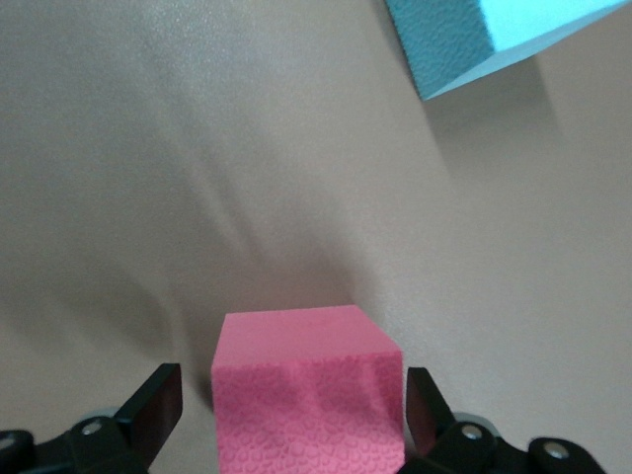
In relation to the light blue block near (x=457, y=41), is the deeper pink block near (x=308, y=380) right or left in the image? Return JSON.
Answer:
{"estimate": "left"}
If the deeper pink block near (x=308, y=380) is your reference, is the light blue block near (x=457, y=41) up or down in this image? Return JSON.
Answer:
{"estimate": "up"}
